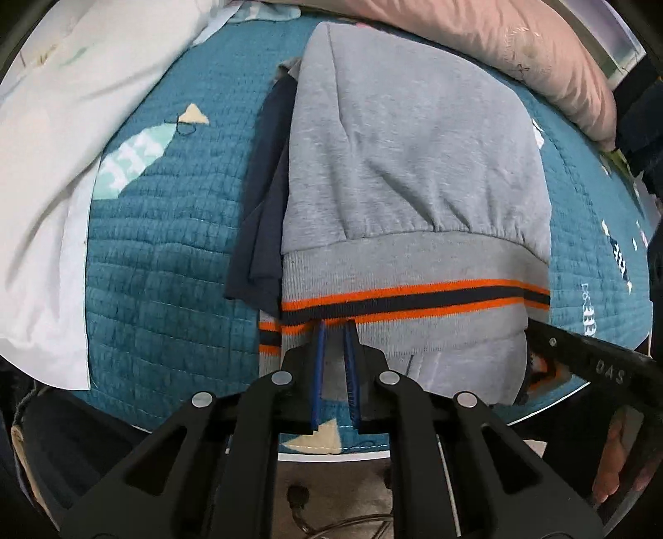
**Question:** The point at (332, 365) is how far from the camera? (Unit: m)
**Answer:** 0.123

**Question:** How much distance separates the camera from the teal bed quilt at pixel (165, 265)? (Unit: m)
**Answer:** 0.142

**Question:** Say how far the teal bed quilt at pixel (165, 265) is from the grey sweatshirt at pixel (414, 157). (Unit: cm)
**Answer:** 17.8

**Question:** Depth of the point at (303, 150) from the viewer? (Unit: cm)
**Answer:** 14.1

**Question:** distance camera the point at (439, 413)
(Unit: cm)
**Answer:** 6.6

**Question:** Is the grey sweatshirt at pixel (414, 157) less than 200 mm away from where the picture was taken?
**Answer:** Yes.

